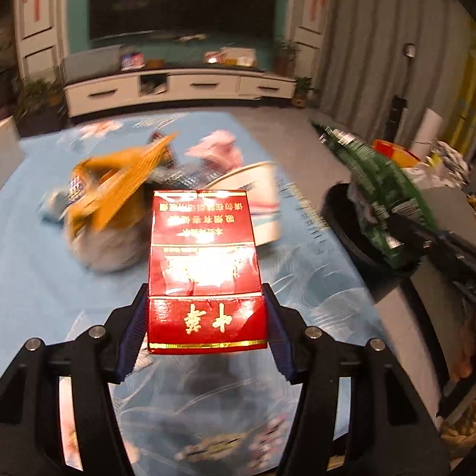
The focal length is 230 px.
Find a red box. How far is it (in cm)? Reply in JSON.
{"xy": [206, 305], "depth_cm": 10.5}
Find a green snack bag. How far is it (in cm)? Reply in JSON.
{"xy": [382, 183], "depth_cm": 12.8}
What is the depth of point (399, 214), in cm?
12.7
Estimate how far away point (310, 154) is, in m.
1.371
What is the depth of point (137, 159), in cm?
18.4
